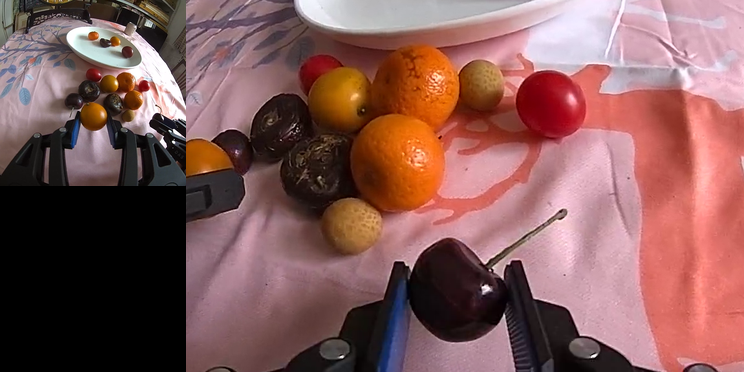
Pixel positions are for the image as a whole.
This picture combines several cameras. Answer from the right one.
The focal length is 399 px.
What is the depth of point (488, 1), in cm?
25.3
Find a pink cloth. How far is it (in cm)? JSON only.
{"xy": [726, 140], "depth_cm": 15.5}
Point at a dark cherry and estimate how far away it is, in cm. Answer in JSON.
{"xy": [455, 297], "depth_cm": 10.4}
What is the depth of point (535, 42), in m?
0.225
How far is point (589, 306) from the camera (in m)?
0.135
